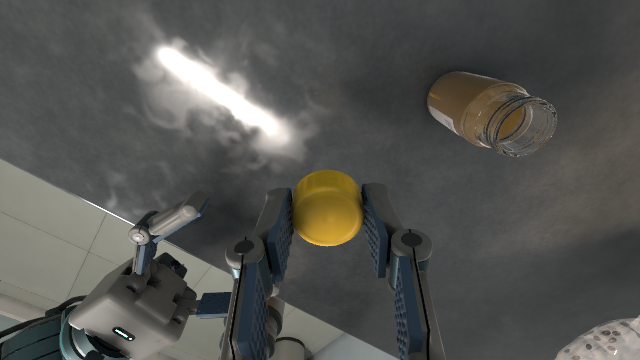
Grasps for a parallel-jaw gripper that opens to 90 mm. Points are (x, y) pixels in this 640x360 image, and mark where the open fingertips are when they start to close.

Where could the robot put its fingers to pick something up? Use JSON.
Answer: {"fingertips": [[461, 156], [525, 66]]}

